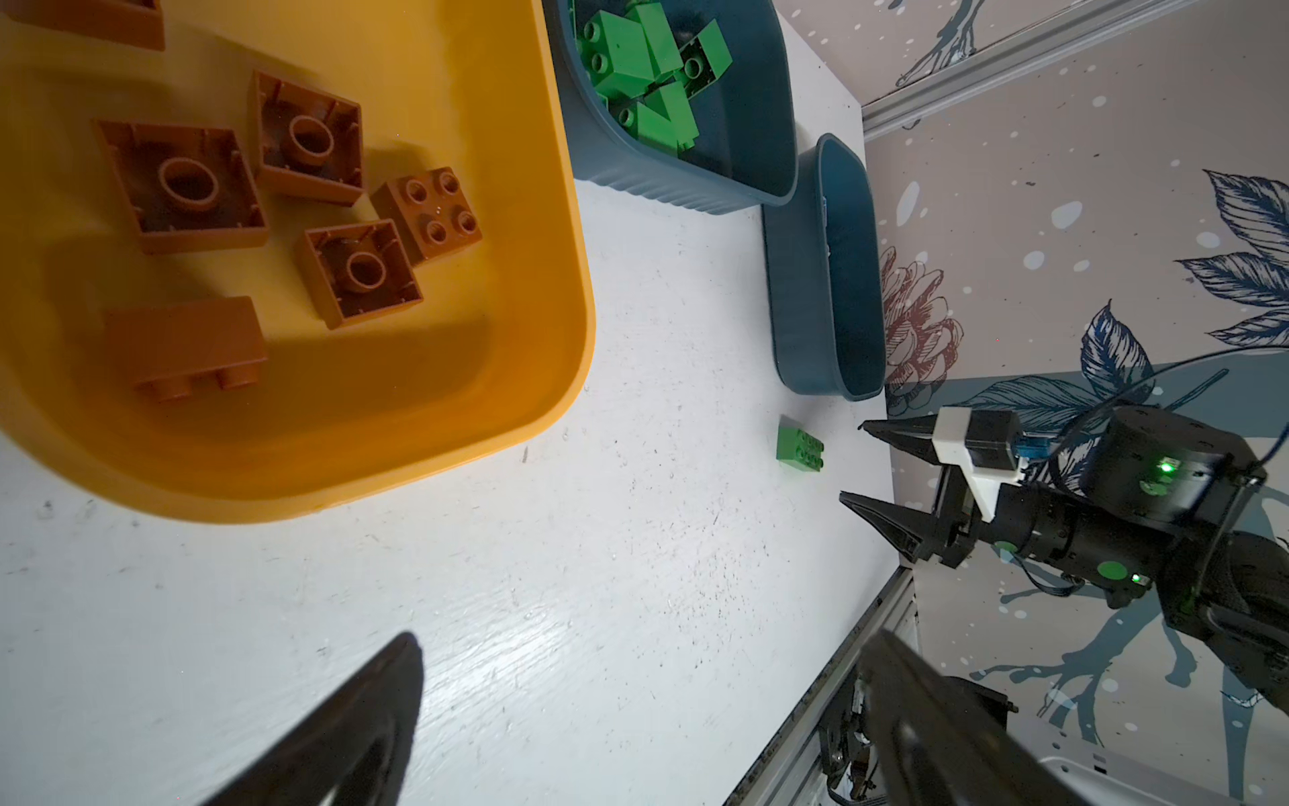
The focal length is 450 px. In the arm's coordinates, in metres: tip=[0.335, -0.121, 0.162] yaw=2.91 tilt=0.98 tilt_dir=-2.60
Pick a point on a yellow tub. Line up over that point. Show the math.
Yellow tub: at (391, 398)
Spot straight below the gripper: (384, 560)
Gap right in the picture ≈ -0.004 m
Gap up in the picture ≈ 0.064 m
Picture right, in the arm's axes = (cos(yaw), sin(yaw)) = (cos(2.91), sin(2.91)) = (-0.973, 0.230)
Picture up, in the arm's axes = (-sin(yaw), cos(yaw)) = (-0.230, -0.973)
Move = gap right × picture right + gap up × picture up = -0.004 × (-0.973, 0.230) + 0.064 × (-0.230, -0.973) = (-0.011, -0.063) m
Target = tip + move = (0.335, -0.121) + (-0.011, -0.063) = (0.324, -0.184) m
Distance to move = √((-0.011)² + (-0.063)²) = 0.064 m
Lined up to begin with (within 0.02 m)? 0.064 ≥ 0.02, so no
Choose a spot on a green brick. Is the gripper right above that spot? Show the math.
Green brick: at (615, 48)
Spot straight below the gripper: (384, 560)
Gap right in the picture ≈ 0.089 m
Gap up in the picture ≈ 0.263 m
Picture right, in the arm's axes = (cos(yaw), sin(yaw)) = (cos(2.91), sin(2.91)) = (-0.973, 0.230)
Picture up, in the arm's axes = (-sin(yaw), cos(yaw)) = (-0.230, -0.973)
Move = gap right × picture right + gap up × picture up = 0.089 × (-0.973, 0.230) + 0.263 × (-0.230, -0.973) = (-0.147, -0.235) m
Target = tip + move = (0.335, -0.121) + (-0.147, -0.235) = (0.188, -0.356) m
Distance to move = √((-0.147)² + (-0.235)²) = 0.277 m
Lined up (within 0.02 m)? 0.277 ≥ 0.02, so no
